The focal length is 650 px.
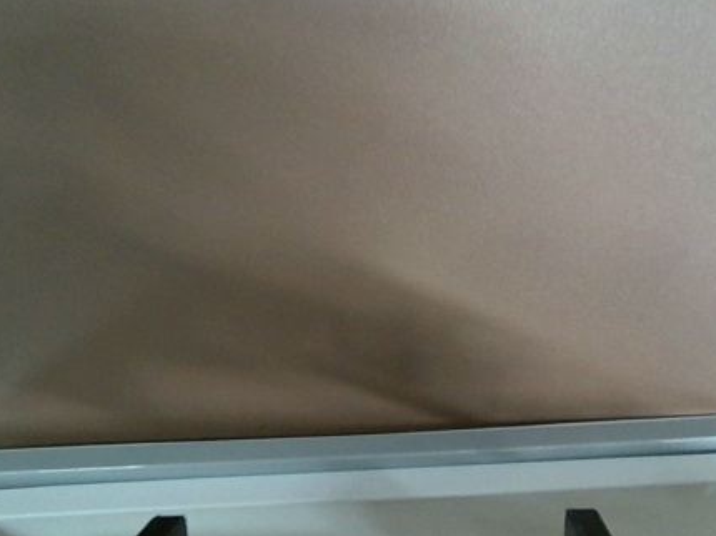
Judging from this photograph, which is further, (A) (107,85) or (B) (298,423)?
(B) (298,423)

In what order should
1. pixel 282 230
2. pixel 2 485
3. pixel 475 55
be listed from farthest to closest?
1. pixel 2 485
2. pixel 282 230
3. pixel 475 55

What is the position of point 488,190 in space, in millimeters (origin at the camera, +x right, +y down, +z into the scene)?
(36, -21, 174)

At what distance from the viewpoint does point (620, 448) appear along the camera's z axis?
196mm

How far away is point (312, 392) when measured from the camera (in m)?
0.21

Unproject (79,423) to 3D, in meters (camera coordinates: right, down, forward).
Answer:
(-0.091, 0.051, 0.219)

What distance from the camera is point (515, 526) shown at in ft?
0.65

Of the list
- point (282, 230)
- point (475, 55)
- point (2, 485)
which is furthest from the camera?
point (2, 485)

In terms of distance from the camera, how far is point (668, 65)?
6.13 inches

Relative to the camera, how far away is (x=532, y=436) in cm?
20.0

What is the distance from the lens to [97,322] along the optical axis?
0.20 meters

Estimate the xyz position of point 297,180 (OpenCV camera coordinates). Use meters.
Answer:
(-0.016, -0.023, 0.176)

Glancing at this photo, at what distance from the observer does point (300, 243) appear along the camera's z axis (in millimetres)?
185

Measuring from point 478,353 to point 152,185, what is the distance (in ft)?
0.35

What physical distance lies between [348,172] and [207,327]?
0.07 m

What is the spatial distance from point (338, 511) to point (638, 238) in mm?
120

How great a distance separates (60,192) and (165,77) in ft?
0.15

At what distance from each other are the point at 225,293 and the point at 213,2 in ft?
0.26

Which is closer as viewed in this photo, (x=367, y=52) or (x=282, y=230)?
(x=367, y=52)

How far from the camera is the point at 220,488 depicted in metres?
0.20

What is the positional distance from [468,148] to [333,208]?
0.04 meters

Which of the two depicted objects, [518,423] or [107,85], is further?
[518,423]

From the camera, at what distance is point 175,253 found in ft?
0.62
